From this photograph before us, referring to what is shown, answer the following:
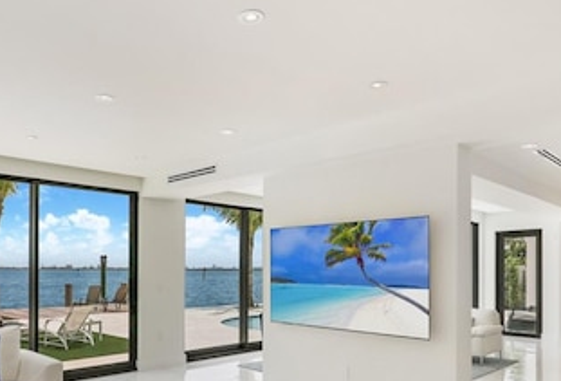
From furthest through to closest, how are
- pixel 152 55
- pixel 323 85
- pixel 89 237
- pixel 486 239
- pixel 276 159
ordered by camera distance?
pixel 486 239
pixel 89 237
pixel 276 159
pixel 323 85
pixel 152 55

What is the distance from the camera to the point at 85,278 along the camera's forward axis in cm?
621

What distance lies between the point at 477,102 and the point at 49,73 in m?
2.94

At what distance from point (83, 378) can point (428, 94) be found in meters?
4.83

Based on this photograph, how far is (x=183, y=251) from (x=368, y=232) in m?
3.27

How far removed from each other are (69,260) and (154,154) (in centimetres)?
187

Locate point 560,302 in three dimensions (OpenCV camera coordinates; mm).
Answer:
(4989, 2108, 9679)

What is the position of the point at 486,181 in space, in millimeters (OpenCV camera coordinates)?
(2042, -38, 5528)

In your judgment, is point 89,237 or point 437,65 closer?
point 437,65

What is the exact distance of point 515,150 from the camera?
519cm

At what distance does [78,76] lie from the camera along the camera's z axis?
3295mm

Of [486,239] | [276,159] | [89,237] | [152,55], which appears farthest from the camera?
[486,239]

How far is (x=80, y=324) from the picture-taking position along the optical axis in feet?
20.2

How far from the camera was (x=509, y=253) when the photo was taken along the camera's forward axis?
424 inches

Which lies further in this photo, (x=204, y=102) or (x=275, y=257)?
(x=275, y=257)

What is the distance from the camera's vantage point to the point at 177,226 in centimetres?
695

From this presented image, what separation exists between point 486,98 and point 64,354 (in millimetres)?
5500

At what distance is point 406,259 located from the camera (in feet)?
14.1

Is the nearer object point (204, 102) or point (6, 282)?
point (204, 102)

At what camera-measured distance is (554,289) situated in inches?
387

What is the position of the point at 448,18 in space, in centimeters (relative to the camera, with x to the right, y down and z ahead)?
(81, -82, 282)

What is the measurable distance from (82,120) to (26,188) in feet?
6.62

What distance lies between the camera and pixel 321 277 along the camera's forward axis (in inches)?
189
